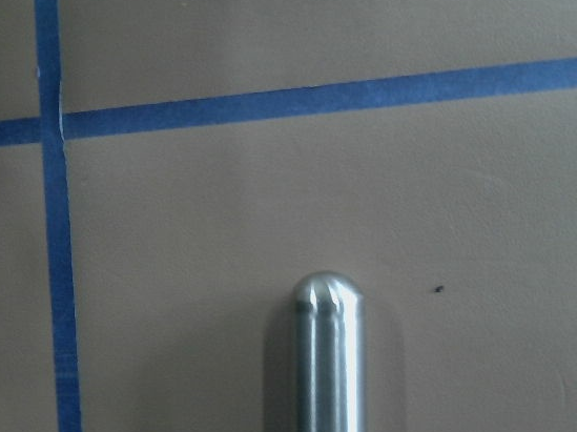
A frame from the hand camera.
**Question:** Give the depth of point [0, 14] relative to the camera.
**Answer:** About 7.5 in.

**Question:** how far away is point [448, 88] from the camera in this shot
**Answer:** About 6.5 in.

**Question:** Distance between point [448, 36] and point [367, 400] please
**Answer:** About 5.0 in.

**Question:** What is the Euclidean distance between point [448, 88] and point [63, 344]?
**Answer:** About 6.5 in.

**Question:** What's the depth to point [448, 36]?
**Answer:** About 6.5 in.

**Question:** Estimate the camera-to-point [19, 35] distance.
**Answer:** About 7.5 in.

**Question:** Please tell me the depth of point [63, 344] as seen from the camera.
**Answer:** About 7.2 in.

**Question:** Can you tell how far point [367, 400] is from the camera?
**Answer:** About 6.5 in.

